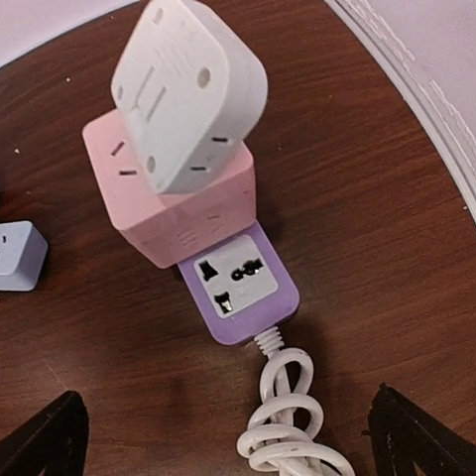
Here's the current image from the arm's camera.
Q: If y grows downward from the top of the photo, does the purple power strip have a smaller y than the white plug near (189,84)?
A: No
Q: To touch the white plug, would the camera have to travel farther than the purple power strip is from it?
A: No
